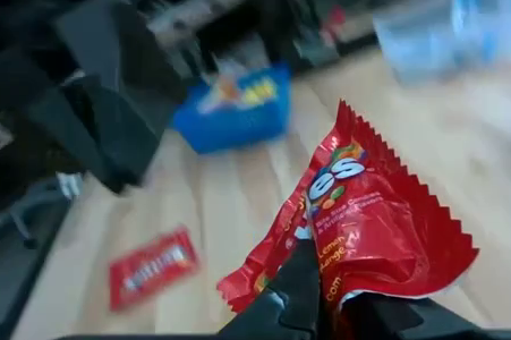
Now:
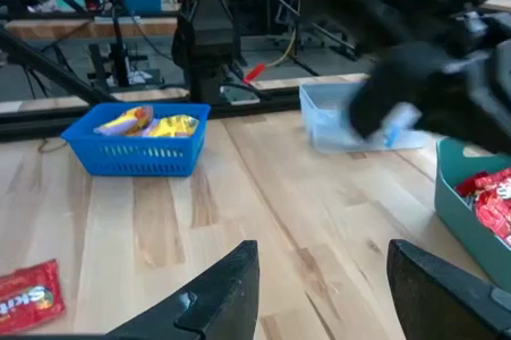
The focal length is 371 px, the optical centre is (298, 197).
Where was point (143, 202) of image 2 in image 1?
[246, 167]
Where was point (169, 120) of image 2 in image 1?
[253, 88]
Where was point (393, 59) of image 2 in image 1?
moved
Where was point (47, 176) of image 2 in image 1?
[166, 162]
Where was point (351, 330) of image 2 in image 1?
hidden
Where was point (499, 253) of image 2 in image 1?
out of view
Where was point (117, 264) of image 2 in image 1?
[232, 222]
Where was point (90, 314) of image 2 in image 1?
[218, 264]
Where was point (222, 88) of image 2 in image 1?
[299, 49]
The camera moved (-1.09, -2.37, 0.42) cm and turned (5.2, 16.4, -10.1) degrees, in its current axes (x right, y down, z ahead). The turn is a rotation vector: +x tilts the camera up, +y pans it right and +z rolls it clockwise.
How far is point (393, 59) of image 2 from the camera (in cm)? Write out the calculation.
In image 1: it moved, so can't triangulate
Depth ≈ 19.8 cm
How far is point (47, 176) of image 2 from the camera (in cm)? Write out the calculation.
In image 1: (166, 162)
Lens distortion: small
With the camera's turn undone = (166, 162) rotated by (-5.2, -16.4, 10.1) degrees = (38, 157)
Shift in y = 157 − 176 = -19 px
Pixels from centre = 157 − 197 = -40 px
Depth = (focal length × move down − pixels from centre × move ahead) / shift = (371 × (-2.37) − (-40) × 0.42) / (-19) = (-879.27 − (-16.8)) / (-19) = -862.47 / (-19) = 45.4 cm
